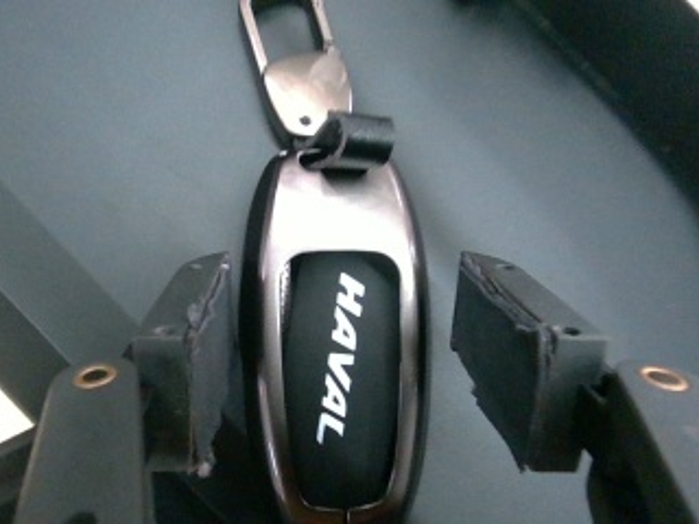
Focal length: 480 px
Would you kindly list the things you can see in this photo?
I can see a car key fob in a metallic case, a metal clip, a short black strap and two dark gripper fingers on a grey surface.
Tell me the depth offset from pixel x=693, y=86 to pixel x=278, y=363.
about -3.8 cm
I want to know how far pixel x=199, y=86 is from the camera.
about 11.7 cm
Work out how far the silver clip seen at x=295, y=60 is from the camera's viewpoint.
about 12.0 cm
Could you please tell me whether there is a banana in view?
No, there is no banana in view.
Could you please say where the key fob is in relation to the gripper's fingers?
Between the two gripper fingers.
